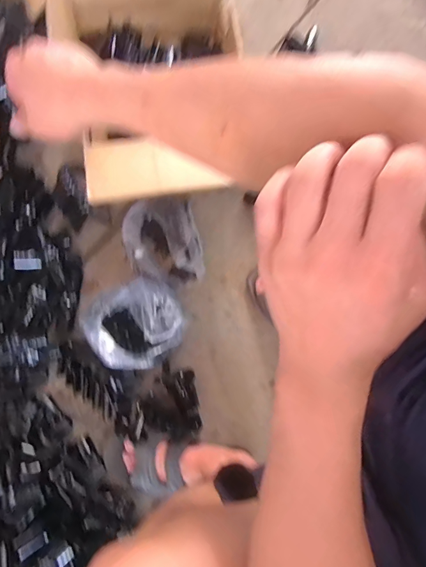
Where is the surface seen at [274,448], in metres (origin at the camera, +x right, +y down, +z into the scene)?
(0.042, 0.113, 0.243)

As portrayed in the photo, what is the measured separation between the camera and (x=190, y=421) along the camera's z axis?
27.29 inches

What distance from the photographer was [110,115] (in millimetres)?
323

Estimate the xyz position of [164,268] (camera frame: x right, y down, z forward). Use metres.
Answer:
(-0.103, -0.028, 0.760)

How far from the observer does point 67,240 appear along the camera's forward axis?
0.778 meters

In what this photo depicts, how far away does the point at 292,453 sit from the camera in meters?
0.236

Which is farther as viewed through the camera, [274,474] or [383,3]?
[383,3]

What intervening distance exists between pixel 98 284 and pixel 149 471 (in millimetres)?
393

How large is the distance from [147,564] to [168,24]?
3.208 feet

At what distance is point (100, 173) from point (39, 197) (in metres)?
0.218

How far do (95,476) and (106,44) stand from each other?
874 mm

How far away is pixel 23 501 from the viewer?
23.35 inches

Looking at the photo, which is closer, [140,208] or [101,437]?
[101,437]

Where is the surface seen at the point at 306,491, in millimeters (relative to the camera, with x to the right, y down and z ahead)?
(60, 135, 229)

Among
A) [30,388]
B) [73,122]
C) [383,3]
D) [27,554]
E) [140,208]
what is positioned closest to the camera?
[73,122]

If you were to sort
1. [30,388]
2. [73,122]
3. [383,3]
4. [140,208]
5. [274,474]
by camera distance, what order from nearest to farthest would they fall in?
[274,474] → [73,122] → [30,388] → [140,208] → [383,3]

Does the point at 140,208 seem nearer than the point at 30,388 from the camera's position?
No

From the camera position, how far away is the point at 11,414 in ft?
2.169

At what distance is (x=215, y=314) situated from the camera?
75.8 cm

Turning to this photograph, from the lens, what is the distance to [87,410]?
0.697 m

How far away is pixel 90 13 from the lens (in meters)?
0.789

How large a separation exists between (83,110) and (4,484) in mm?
648

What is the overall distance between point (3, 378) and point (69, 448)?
0.191m
